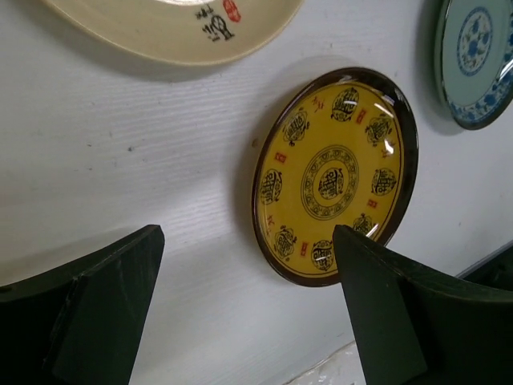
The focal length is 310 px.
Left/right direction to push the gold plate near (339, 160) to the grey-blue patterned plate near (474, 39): right.
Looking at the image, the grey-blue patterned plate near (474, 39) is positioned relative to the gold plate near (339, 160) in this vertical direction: up.
